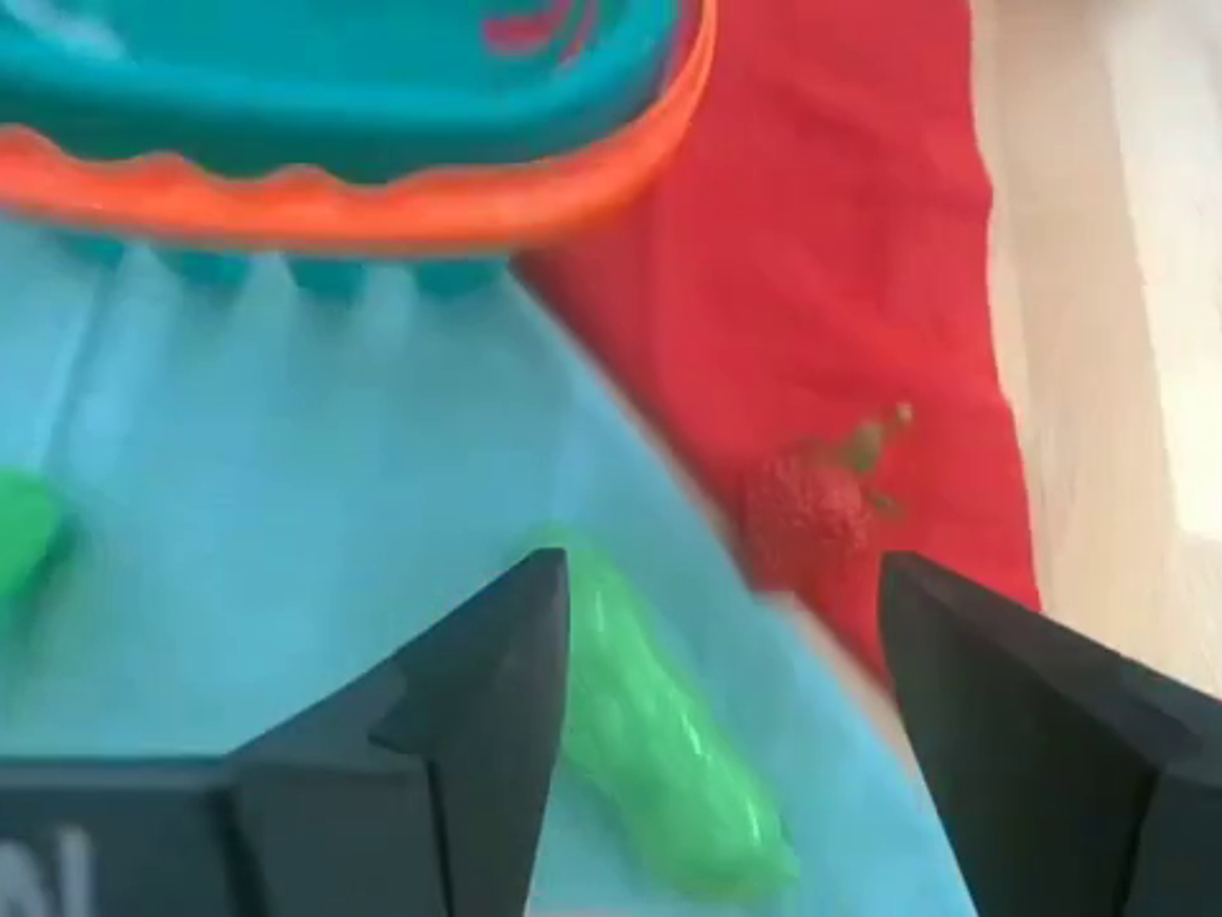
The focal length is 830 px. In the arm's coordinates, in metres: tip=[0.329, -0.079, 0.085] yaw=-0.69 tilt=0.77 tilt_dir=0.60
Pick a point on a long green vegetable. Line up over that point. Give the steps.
Long green vegetable: pixel (658, 739)
Spot straight below the gripper: (590, 662)
Offset right in the image ≈ 0.014 m
Offset up in the image ≈ -0.016 m
Image right, in the arm's axes = (cos(yaw), sin(yaw)) = (cos(-0.69), sin(-0.69)) = (0.771, -0.637)
Image up, in the arm's axes = (-sin(yaw), cos(yaw)) = (0.637, 0.771)
Move = offset right × image right + offset up × image up = 0.014 × (0.771, -0.637) + (-0.016) × (0.637, 0.771) = (0.001, -0.021) m
Goal = tip + move = (0.329, -0.079) + (0.001, -0.021) = (0.330, -0.100) m
Length of the move = √(0.001² + (-0.021)²) = 0.021 m
Lined up before the move (within 0.02 m)? 0.021 ≥ 0.02, so no
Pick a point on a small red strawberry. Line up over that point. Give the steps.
Small red strawberry: pixel (821, 510)
Spot straight below the gripper: (590, 662)
Offset right in the image ≈ 0.052 m
Offset up in the image ≈ 0.035 m
Image right, in the arm's axes = (cos(yaw), sin(yaw)) = (cos(-0.69), sin(-0.69)) = (0.771, -0.637)
Image up, in the arm's axes = (-sin(yaw), cos(yaw)) = (0.637, 0.771)
Move = offset right × image right + offset up × image up = 0.052 × (0.771, -0.637) + 0.035 × (0.637, 0.771) = (0.062, -0.006) m
Goal = tip + move = (0.329, -0.079) + (0.062, -0.006) = (0.391, -0.085) m
Length of the move = √(0.062² + (-0.006)²) = 0.062 m
Lined up before the move (within 0.02 m)? 0.062 ≥ 0.02, so no
